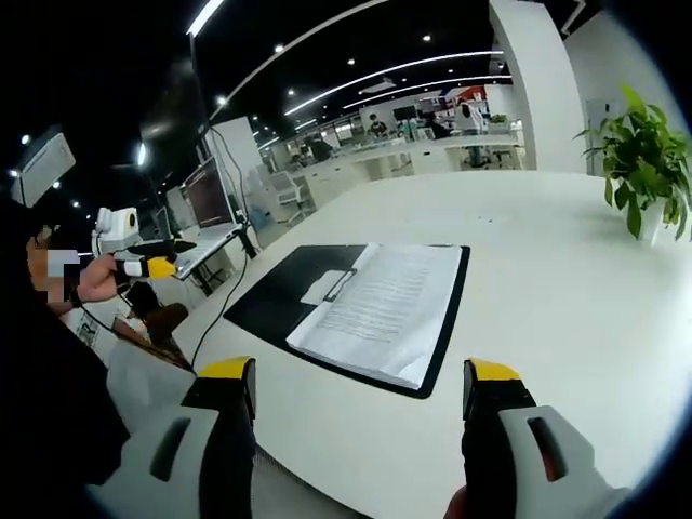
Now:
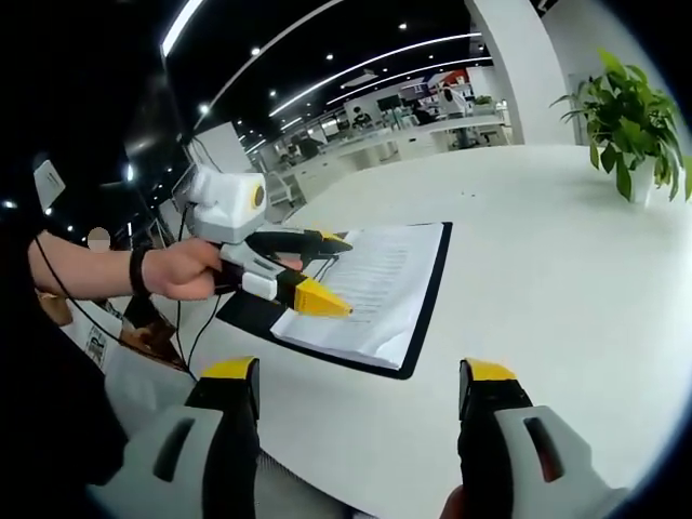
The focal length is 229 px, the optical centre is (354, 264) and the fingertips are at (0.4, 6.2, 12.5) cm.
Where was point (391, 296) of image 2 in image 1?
[412, 318]
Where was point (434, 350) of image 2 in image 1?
[452, 372]
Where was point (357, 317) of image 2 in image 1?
[377, 335]
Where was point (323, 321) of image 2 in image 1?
[342, 336]
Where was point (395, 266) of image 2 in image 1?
[415, 287]
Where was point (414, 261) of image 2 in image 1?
[434, 283]
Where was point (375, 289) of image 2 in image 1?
[396, 308]
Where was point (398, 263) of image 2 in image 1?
[418, 284]
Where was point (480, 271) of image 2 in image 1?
[496, 299]
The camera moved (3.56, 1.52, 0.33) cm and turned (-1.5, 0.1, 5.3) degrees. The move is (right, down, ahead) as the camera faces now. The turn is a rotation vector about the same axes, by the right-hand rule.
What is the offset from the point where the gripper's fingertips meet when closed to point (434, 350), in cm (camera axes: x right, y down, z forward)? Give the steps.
In image 1: (452, 372)
Lens distortion: too large to triangulate
Depth by eye: about 22.4 cm
Right of the camera: about 8.6 cm
Down from the camera: about 9.3 cm
From the fingertips = (right, down, depth) - fingertips = (8.6, 9.3, 22.4) - (0.4, 6.2, 12.5) = (8.2, 3.1, 9.9) cm
Would the fingertips close on that exact spot? no
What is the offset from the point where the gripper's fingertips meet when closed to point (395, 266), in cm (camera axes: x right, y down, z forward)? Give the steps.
In image 1: (415, 287)
Lens distortion: too large to triangulate
Depth by eye: about 36.1 cm
Right of the camera = (x - centre x) * depth / focal length = (395 - 354) * 36.1 / 229 = 6.5 cm
Down from the camera = (y - centre y) * depth / focal length = (266 - 264) * 36.1 / 229 = 0.3 cm
From the fingertips = (right, down, depth) - fingertips = (6.5, 0.3, 36.1) - (0.4, 6.2, 12.5) = (6.1, -5.9, 23.6) cm
Would the fingertips close on that exact spot? no
